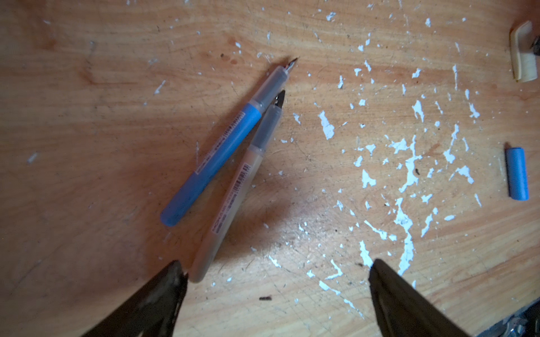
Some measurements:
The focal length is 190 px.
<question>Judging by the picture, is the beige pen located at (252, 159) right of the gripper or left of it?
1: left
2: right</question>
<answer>1</answer>
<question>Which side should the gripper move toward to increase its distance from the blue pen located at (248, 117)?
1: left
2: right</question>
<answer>2</answer>
